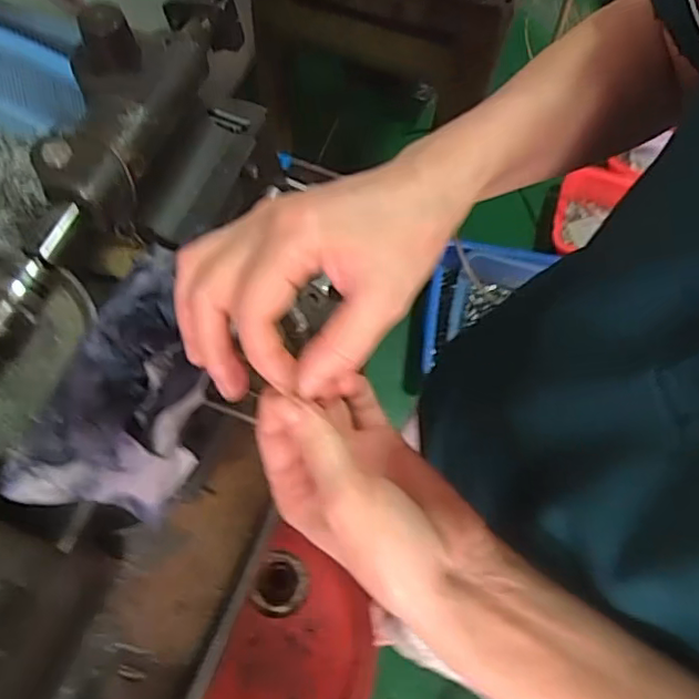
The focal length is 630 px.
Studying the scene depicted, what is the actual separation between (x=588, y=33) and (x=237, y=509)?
0.45 meters

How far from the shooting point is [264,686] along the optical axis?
0.79m

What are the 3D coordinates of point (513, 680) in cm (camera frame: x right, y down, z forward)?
(6.2, 12.5, 25.2)

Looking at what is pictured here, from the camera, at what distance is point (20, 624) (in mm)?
413

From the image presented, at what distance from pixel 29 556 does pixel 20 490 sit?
0.233 feet

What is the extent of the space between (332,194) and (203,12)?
30.7 centimetres

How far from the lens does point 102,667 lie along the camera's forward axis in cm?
51.0

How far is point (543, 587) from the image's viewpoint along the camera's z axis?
266 millimetres

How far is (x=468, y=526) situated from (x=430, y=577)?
2.7 centimetres

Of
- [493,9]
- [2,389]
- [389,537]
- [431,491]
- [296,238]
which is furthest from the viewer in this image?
[493,9]

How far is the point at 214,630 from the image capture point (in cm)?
52.3

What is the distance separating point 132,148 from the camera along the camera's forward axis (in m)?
0.41

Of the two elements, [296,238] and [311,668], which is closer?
[296,238]

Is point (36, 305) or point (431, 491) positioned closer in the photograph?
point (431, 491)

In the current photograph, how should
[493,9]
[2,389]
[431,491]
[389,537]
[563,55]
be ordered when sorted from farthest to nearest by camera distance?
[493,9], [2,389], [563,55], [431,491], [389,537]

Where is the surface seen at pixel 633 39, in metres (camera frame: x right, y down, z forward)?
(0.142, -0.156, 0.313)

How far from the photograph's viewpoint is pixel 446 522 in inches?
10.42

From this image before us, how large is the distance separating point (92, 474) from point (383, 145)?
1.39 m

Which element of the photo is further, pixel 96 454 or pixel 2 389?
pixel 2 389

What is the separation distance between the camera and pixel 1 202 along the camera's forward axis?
587 millimetres

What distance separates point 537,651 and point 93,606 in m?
0.39

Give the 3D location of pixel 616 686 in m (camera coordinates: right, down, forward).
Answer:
(0.101, 0.127, 0.254)

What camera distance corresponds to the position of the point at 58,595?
0.45 metres
